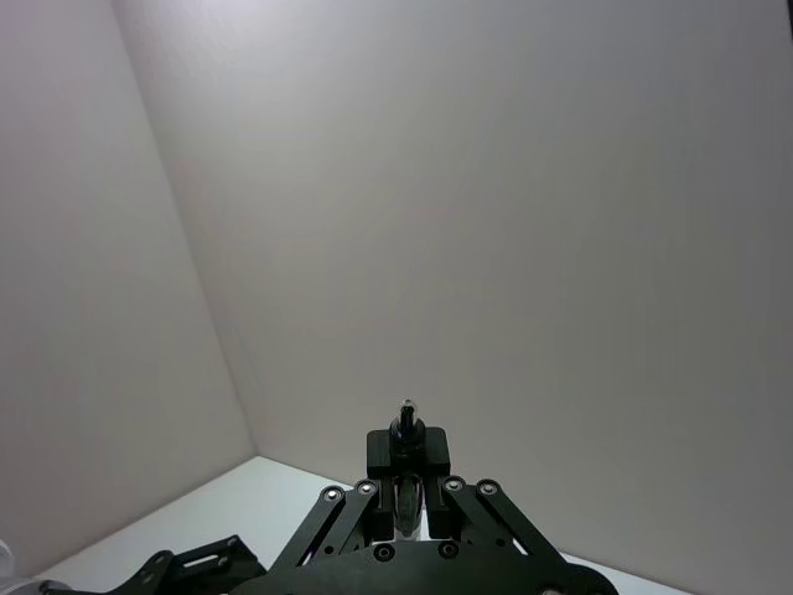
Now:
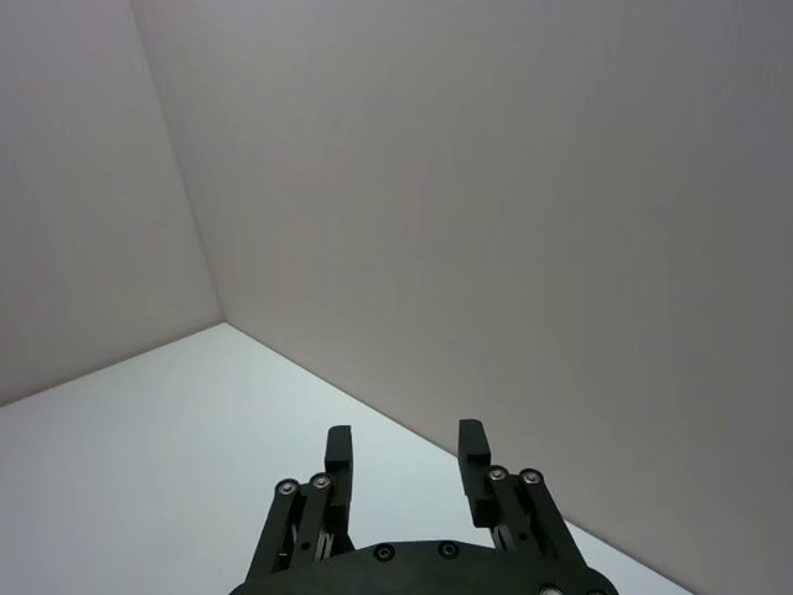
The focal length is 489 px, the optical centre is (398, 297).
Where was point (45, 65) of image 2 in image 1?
[123, 263]
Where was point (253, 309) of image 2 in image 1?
[284, 438]
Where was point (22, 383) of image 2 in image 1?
[84, 533]
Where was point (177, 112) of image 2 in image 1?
[218, 285]
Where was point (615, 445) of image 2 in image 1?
[594, 480]
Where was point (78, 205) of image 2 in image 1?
[140, 366]
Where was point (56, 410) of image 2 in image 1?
[117, 553]
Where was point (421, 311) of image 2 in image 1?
[436, 409]
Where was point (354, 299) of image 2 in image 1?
[380, 410]
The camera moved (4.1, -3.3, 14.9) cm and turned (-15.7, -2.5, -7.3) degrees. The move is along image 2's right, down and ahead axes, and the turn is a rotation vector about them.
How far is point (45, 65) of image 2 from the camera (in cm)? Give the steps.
Match in image 1: (123, 263)
Lens distortion: small
With the camera's turn undone = (123, 263) rotated by (15.7, 2.5, 7.3) degrees = (148, 89)
Parallax in x = 148 - 45 = 103 px
Pixels from centre = 148 - 398 = -250 px
Depth = (focal length × move right - pixels from centre × move ahead) / parallax = (489 × 4.1 - (-250) × 14.9) / 103 = (2004.9 - (-3725)) / 103 = 5729.9 / 103 = 55.6 cm
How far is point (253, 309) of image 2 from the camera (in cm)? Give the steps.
Match in image 1: (284, 438)
Lens distortion: small
With the camera's turn undone = (284, 438) rotated by (15.7, 2.5, 7.3) degrees = (302, 287)
Parallax in x = 302 - 253 = 49 px
Pixels from centre = 302 - 398 = -96 px
Depth = (focal length × move right - pixels from centre × move ahead) / parallax = (489 × 4.1 - (-96) × 14.9) / 49 = (2004.9 - (-1430.4)) / 49 = 3435.3 / 49 = 70.1 cm
